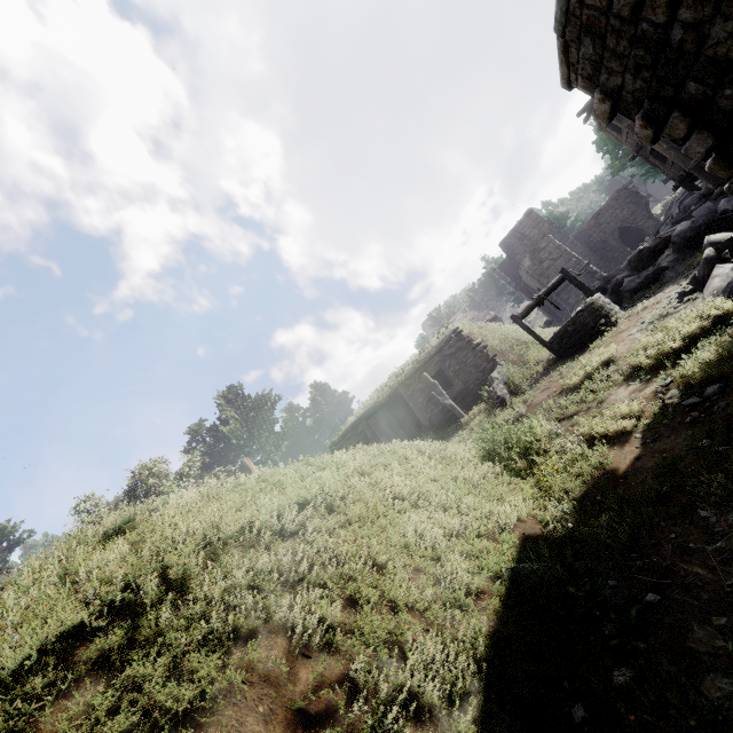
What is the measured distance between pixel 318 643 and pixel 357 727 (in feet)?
1.91

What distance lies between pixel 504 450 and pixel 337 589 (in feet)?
14.5

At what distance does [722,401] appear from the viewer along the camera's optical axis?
4059mm

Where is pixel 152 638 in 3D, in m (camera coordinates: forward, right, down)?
(2.54, -1.48, 1.88)

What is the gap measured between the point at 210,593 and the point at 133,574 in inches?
24.4

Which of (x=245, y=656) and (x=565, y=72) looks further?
(x=565, y=72)

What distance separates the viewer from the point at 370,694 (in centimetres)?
247

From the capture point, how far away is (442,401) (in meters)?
12.7

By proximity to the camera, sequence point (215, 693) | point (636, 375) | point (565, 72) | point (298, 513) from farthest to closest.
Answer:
1. point (565, 72)
2. point (636, 375)
3. point (298, 513)
4. point (215, 693)

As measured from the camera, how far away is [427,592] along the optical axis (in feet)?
10.6

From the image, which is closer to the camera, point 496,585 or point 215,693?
point 215,693

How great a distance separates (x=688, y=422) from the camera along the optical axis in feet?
13.4

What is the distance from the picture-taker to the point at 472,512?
4.53 meters

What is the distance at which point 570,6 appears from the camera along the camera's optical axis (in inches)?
203

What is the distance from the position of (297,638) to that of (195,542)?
1.31m

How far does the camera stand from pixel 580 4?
198 inches

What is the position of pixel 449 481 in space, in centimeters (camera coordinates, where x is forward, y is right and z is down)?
(529, 120, 166)

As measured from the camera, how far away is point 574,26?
17.8ft

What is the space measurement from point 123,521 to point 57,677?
1.45 meters

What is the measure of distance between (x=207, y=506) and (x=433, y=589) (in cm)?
242

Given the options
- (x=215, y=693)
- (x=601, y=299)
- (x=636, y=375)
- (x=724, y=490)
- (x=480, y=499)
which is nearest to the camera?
(x=215, y=693)

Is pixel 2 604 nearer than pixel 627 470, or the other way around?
pixel 2 604

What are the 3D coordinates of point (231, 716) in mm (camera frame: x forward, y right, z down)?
(2289, -841, 2185)
